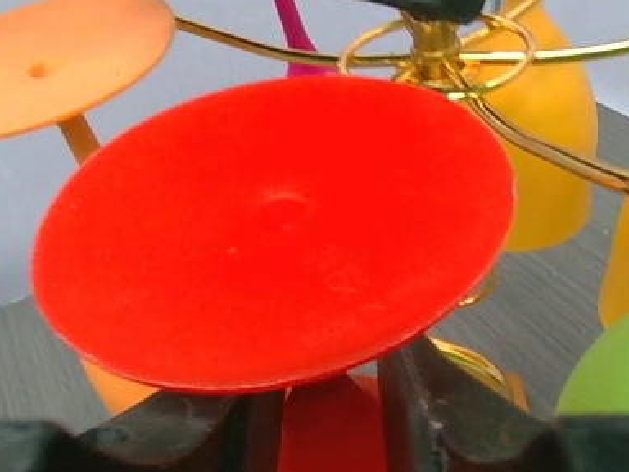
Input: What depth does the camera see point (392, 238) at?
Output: Its depth is about 3.7 in.
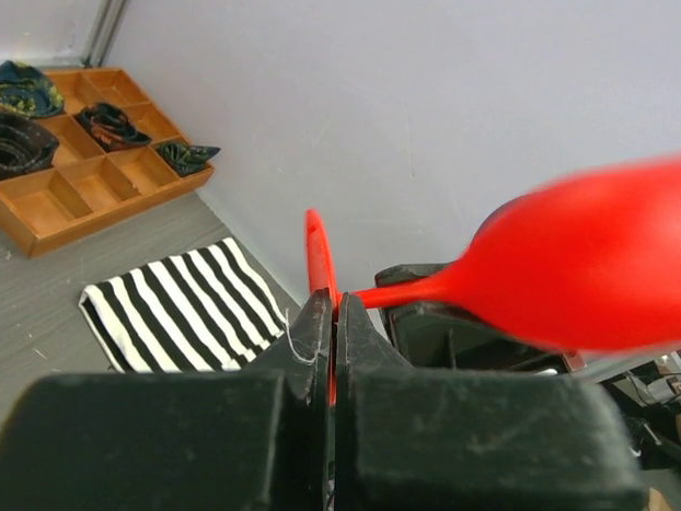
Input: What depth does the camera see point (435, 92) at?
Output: Its depth is about 24.8 in.
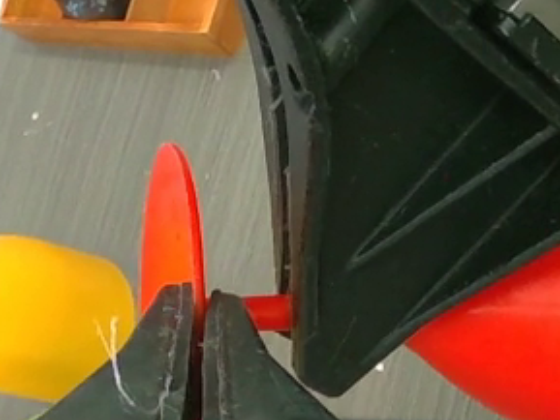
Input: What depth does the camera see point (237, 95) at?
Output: Its depth is about 24.2 in.
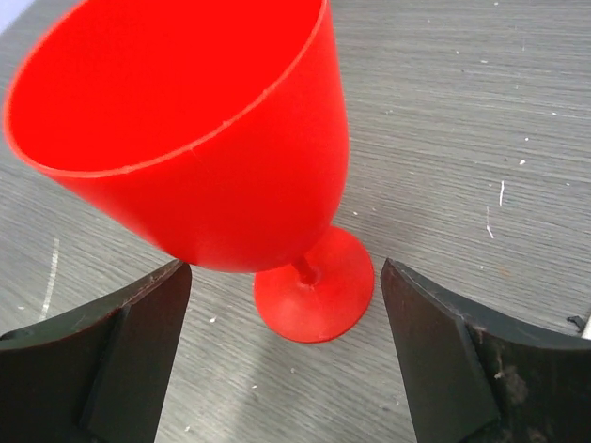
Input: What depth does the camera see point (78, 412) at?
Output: Its depth is about 2.9 in.
